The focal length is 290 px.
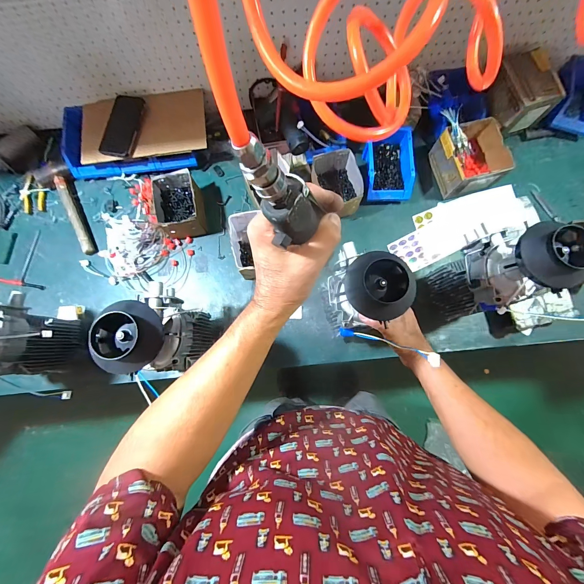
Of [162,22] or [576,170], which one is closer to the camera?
[162,22]

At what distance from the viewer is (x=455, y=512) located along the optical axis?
221 mm

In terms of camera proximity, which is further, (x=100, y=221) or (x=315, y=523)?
(x=100, y=221)

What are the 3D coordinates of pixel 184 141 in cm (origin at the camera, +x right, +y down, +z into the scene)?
(-27.6, -38.7, 73.5)

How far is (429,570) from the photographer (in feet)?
0.564

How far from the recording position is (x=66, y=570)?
0.632ft

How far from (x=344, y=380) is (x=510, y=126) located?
105.3 centimetres

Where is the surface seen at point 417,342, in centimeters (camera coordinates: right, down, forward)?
(21.2, 8.5, 48.3)

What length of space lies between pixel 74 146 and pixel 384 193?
2.765 feet

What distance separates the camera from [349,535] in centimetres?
20.7

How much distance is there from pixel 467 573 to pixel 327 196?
11.29 inches

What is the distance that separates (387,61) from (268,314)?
0.219m

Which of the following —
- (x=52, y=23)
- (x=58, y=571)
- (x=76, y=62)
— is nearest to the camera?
(x=58, y=571)

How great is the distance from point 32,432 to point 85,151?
1.447 metres

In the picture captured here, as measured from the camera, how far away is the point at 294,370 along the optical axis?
4.415 ft

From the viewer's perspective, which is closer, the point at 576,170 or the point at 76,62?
the point at 76,62

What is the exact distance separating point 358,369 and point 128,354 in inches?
43.66

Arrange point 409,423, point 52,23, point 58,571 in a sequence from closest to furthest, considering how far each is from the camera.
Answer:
point 58,571, point 52,23, point 409,423

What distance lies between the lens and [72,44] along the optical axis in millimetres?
633

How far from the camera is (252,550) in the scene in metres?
0.189

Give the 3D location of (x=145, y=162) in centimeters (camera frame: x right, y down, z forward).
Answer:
(-40.4, -35.6, 78.5)

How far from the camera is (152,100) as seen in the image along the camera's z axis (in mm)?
747

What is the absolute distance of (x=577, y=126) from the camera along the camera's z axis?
0.780 m
